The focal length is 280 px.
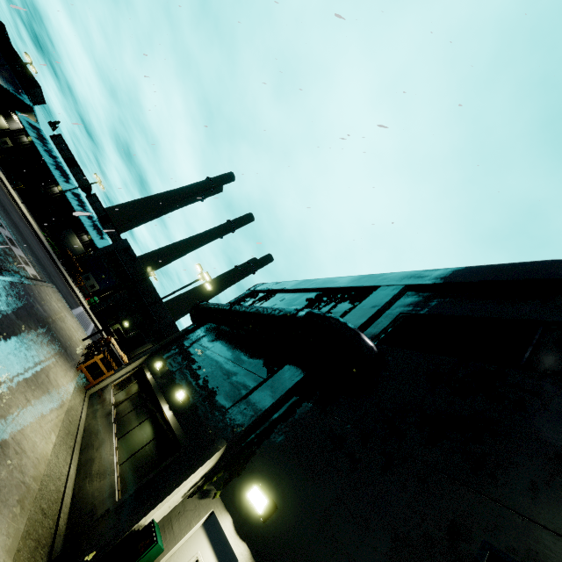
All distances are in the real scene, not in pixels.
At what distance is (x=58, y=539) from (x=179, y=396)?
375 centimetres

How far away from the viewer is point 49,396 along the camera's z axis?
867 centimetres

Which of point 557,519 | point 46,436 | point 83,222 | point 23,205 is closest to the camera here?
point 557,519

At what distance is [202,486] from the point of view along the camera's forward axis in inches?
203

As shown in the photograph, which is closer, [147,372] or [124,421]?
[124,421]

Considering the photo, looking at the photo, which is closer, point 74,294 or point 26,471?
point 26,471

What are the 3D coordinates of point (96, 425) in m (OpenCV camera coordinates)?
(-6.47, 5.06, 9.84)

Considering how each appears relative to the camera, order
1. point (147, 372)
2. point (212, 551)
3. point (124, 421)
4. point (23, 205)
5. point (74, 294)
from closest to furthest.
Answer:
point (212, 551) < point (124, 421) < point (147, 372) < point (74, 294) < point (23, 205)

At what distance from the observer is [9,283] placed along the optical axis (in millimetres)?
11602

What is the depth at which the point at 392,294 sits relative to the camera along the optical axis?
28.5 feet

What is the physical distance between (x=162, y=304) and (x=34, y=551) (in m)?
51.3

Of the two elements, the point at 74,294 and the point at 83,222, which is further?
the point at 83,222

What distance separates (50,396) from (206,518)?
23.8 ft

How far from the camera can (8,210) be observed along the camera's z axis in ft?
82.9

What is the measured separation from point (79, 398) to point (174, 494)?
967 centimetres

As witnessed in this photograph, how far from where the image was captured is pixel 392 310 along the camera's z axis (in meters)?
8.23

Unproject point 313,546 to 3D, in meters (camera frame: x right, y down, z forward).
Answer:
(0.41, 3.33, 3.52)

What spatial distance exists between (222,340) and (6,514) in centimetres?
824

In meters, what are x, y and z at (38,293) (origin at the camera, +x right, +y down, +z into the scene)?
(-13.34, 0.70, 15.44)

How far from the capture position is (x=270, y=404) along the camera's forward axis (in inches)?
246

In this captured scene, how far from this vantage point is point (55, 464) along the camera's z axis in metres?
7.00

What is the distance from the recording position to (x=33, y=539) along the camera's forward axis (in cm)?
487

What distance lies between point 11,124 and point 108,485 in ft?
214
